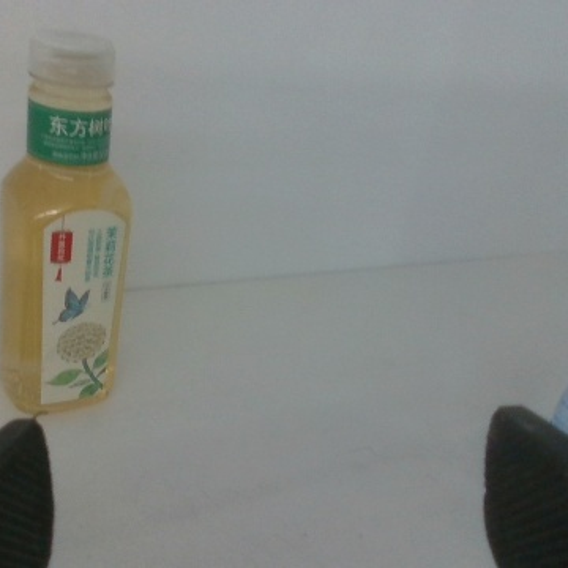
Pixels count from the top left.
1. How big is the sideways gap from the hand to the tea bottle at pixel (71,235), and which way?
left: 8.9 cm
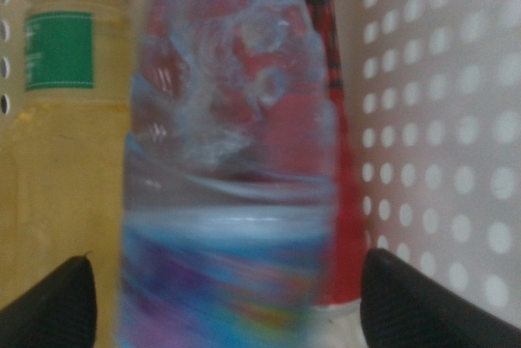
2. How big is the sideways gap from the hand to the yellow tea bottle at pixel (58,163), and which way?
left: 6.4 cm
